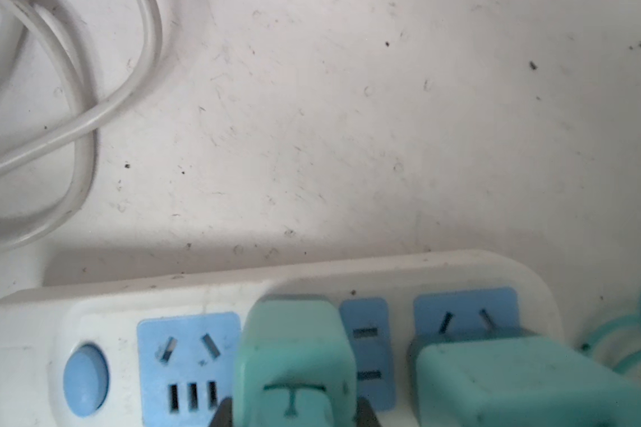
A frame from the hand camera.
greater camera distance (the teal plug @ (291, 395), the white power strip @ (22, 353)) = white power strip
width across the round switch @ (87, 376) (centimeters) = 1.4
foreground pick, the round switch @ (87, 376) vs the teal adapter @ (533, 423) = teal adapter
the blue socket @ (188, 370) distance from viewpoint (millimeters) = 121
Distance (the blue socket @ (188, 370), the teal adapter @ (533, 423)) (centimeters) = 9.5
